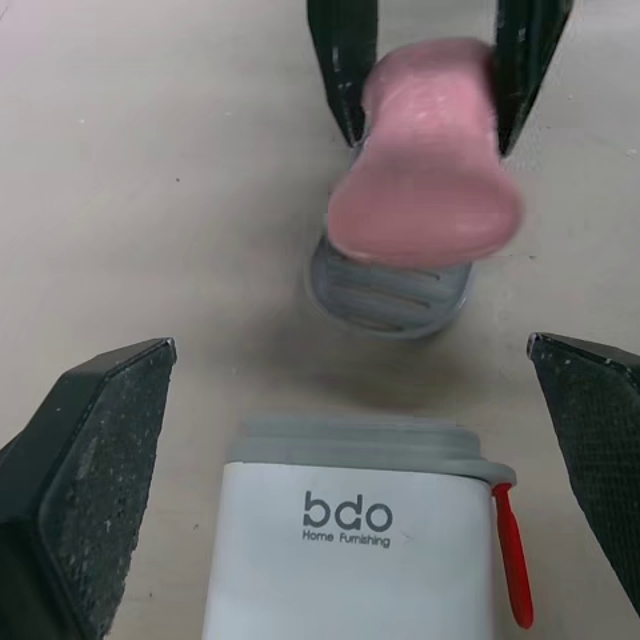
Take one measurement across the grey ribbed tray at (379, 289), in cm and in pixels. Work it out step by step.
Real size ≈ 5.3 cm
Edge pixels: (308, 274), (459, 307)
Apparent size = √((459 − 308)² + (307 − 274)²) = 155 px
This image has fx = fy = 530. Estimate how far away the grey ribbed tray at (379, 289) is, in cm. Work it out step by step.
Distance from the camera = focal length × real size / apparent size = 530 × 5.3 / 155 = 18.1 cm
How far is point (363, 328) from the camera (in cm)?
17.3
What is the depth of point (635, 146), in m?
0.191
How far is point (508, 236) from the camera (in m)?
0.114
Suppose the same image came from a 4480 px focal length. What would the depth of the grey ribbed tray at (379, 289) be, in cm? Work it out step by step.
Distance from the camera = focal length × real size / apparent size = 4480 × 5.3 / 155 = 153.2 cm
